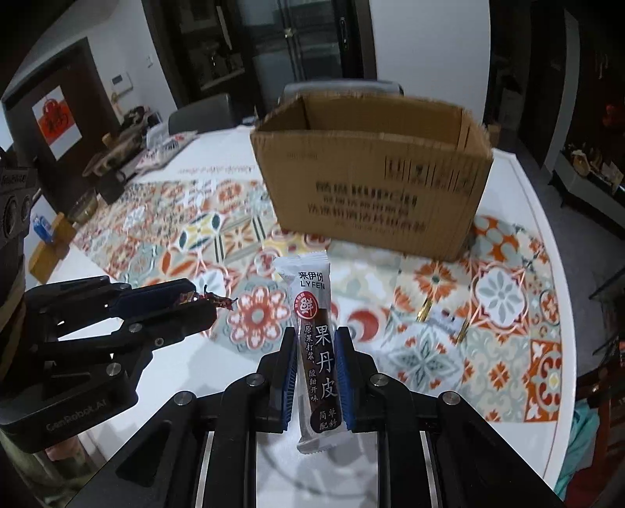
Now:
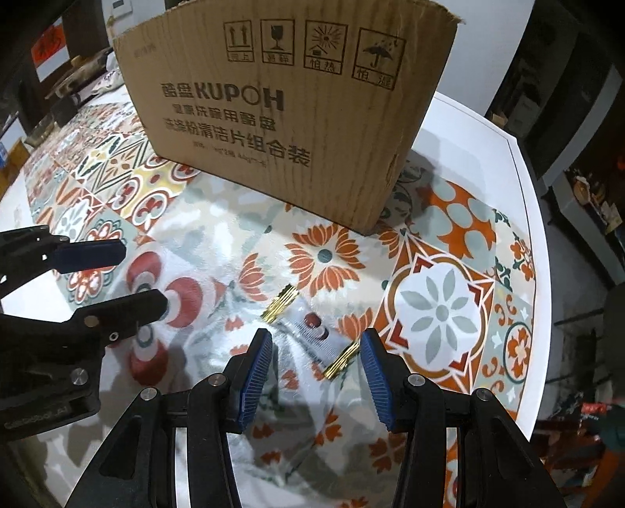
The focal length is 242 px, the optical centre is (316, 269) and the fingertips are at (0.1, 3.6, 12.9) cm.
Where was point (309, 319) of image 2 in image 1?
[443, 313]
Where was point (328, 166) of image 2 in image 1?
[435, 231]
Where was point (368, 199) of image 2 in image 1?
[455, 243]
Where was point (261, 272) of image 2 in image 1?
[407, 296]
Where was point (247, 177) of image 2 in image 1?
[377, 241]
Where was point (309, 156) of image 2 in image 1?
[425, 227]
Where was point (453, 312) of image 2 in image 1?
[507, 293]
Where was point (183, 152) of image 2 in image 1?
[319, 227]
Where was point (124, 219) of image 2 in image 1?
[279, 282]
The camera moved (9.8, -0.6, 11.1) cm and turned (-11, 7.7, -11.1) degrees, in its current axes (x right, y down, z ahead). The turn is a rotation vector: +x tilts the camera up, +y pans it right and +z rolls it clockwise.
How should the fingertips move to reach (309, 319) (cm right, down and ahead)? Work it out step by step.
Match in image 1: (443, 313)
Lens distortion: too large to triangulate
Estimated depth ≈ 13.3 cm
Right of the camera = (x - centre x) · depth / focal length = (309 - 316) · 13.3 / 242 = -0.4 cm
Down from the camera = (y - centre y) · depth / focal length = (319 - 269) · 13.3 / 242 = 2.7 cm
From the fingertips = (right, down, depth) - fingertips = (-0.4, 2.7, 13.3) - (0.1, 3.6, 12.9) = (-0.5, -0.9, 0.4) cm
Between the fingers? maybe
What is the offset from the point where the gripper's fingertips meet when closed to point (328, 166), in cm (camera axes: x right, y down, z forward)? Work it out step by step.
Match in image 1: (435, 231)
Lens distortion: too large to triangulate
Estimated depth ≈ 12.4 cm
Right of the camera ≈ 0.7 cm
Down from the camera ≈ -5.7 cm
From the fingertips = (right, down, depth) - fingertips = (0.7, -5.7, 12.4) - (0.1, 3.6, 12.9) = (0.6, -9.3, -0.5) cm
Between the fingers? no
